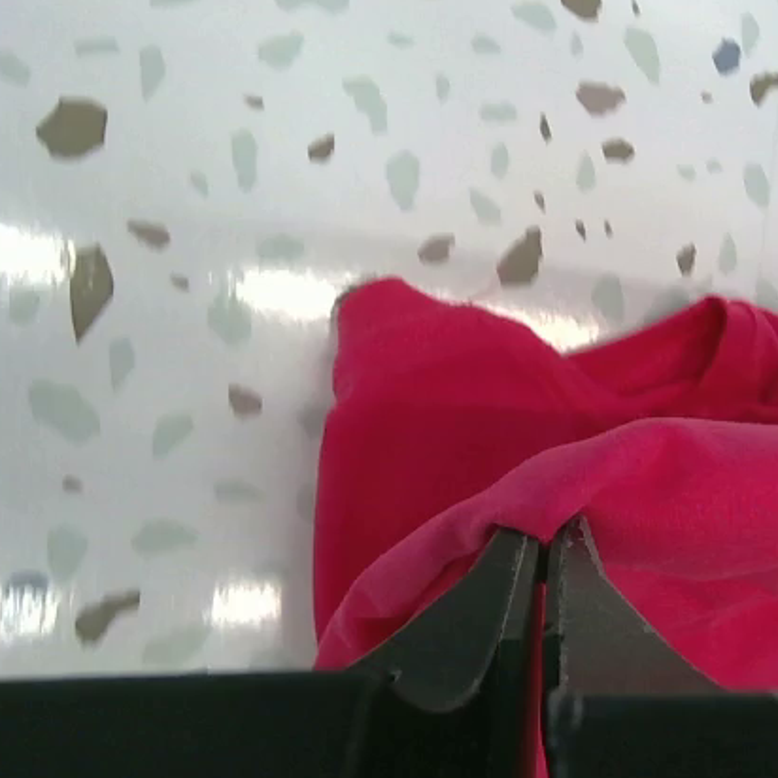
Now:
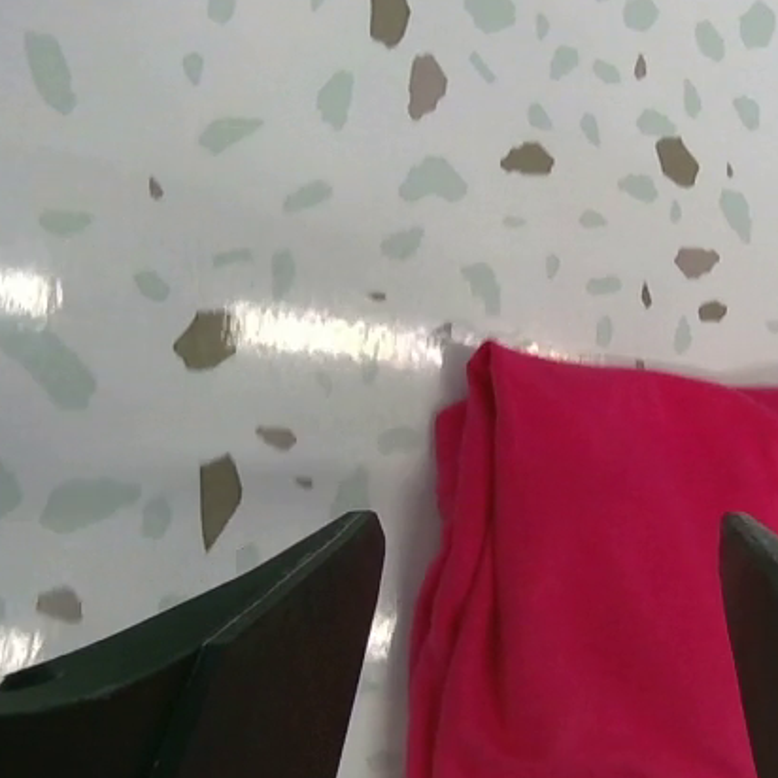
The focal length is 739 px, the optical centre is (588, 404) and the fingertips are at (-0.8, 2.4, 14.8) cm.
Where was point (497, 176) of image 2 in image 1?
out of view
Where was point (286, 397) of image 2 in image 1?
[159, 193]
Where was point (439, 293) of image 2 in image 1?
[320, 107]
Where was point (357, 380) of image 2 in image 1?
[234, 186]
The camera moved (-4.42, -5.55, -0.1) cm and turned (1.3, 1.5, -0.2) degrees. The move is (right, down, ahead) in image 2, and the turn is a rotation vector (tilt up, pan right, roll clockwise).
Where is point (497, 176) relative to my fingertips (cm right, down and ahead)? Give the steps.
Match in image 1: out of view, so can't triangulate
Depth ≈ 24.3 cm
Right of the camera = (x - centre x) · depth / focal length = (497 - 588) · 24.3 / 739 = -3.0 cm
Down from the camera = (y - centre y) · depth / focal length = (176 - 404) · 24.3 / 739 = -7.5 cm
From the fingertips = (right, down, depth) - fingertips = (-3.0, -7.5, 24.3) - (-0.8, 2.4, 14.8) = (-2.2, -9.9, 9.5) cm
Between the fingers? no
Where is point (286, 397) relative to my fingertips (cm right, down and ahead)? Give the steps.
Match in image 1: (159, 193)
Lens distortion: small
Without the rotation = (159, 193) rotated by (-1.3, -1.5, 0.2) degrees = (136, 206)
Parallax in y = 206 - 397 = -191 px
Pixels from centre = 206 - 404 = -198 px
Depth = (focal length · move down - pixels from centre · move ahead) / parallax = (739 · (-5.55) - (-198) · (-0.1)) / (-191) = (-4101.45 - 19.8) / (-191) = -4121.25 / (-191) = 21.6 cm
Right of the camera = (x - centre x) · depth / focal length = (286 - 588) · 21.6 / 739 = -8.8 cm
Down from the camera = (y - centre y) · depth / focal length = (397 - 404) · 21.6 / 739 = -0.2 cm
From the fingertips = (right, down, depth) - fingertips = (-8.8, -0.2, 21.6) - (-0.8, 2.4, 14.8) = (-8.0, -2.6, 6.8) cm
Between the fingers? no
